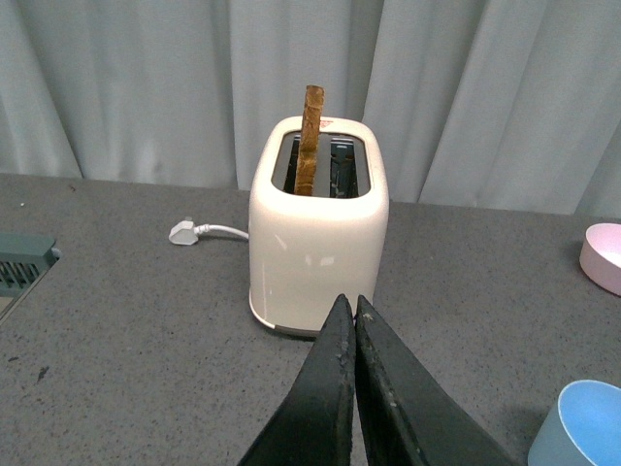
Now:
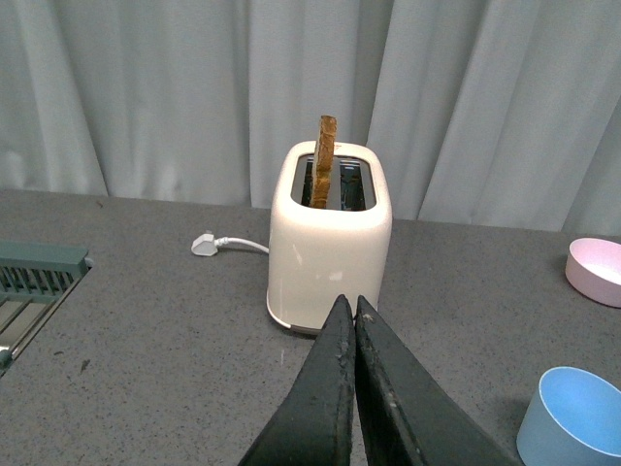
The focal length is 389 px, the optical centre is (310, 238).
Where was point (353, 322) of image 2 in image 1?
on the gripper
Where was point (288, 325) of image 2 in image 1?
[272, 325]
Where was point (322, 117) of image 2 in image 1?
[307, 88]
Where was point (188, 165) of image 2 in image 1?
[168, 144]
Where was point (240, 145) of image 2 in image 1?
[223, 121]
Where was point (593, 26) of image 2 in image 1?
out of view
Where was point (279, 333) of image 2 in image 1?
[263, 333]
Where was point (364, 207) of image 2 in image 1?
[357, 192]
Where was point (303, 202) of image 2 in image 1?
[286, 188]
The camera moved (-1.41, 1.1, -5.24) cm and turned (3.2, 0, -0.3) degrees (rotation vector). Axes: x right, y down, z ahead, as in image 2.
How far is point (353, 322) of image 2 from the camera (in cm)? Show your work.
Match in image 1: it moves with the camera, so can't triangulate
Estimated depth ≈ 8.7 cm
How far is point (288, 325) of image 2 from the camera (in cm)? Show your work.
Match in image 1: (272, 325)
Lens distortion: small
With the camera's turn undone = (272, 325) rotated by (-3.2, 0, 0.3) degrees = (271, 348)
Disparity in y = 348 - 325 = 23 px
Pixels from centre = 348 - 238 = 110 px
Depth = (focal length · move down - pixels from centre · move ahead) / disparity = (389 · 1.1 - 110 · (-5.24)) / 23 = (427.9 - (-576.4)) / 23 = 1004.3 / 23 = 43.7 cm
